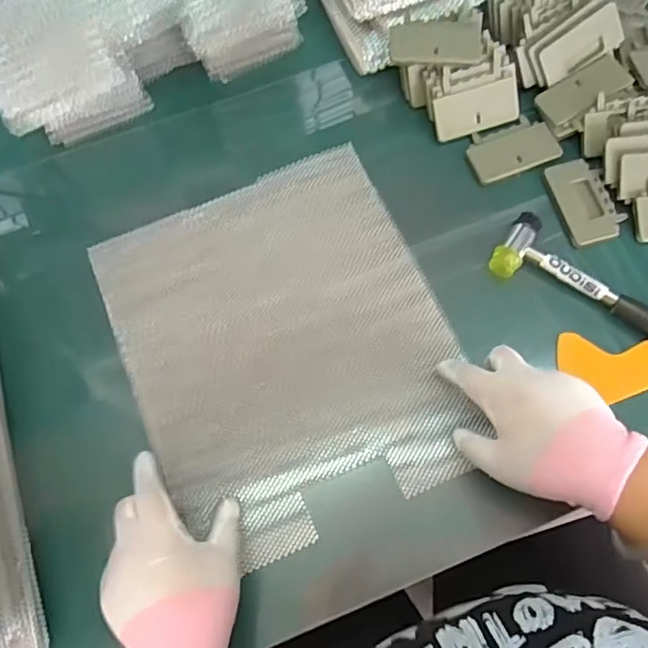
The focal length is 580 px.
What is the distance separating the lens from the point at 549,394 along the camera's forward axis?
41.7cm

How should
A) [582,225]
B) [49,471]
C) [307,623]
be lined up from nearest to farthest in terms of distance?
[307,623], [582,225], [49,471]

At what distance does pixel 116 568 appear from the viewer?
1.347 feet

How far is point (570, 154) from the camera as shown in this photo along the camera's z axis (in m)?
0.56

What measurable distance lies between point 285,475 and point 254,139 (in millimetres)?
413

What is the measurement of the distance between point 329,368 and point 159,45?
15.04 inches

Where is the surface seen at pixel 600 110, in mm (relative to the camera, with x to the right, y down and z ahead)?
(262, -202, 549)

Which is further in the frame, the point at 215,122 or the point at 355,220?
the point at 215,122

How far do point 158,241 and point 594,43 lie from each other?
0.46m

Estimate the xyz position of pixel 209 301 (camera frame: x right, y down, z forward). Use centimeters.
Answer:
(-10.3, -2.0, 53.0)

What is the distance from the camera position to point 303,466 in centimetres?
48.1

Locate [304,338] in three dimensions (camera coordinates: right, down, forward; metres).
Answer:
(-0.018, 0.014, 0.524)

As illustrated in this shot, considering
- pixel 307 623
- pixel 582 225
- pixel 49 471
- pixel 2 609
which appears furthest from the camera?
pixel 49 471

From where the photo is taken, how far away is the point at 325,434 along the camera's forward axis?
492mm

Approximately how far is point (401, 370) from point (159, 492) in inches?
8.74

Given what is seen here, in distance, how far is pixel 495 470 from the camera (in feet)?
1.37

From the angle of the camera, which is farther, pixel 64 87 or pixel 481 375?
pixel 64 87

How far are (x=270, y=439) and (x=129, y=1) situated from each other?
38.3cm

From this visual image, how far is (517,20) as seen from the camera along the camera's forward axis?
57.7 cm

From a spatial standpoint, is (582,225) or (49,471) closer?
(582,225)

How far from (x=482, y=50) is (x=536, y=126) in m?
0.09

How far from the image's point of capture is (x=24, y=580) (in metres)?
0.43

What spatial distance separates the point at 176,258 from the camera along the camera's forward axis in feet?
1.76
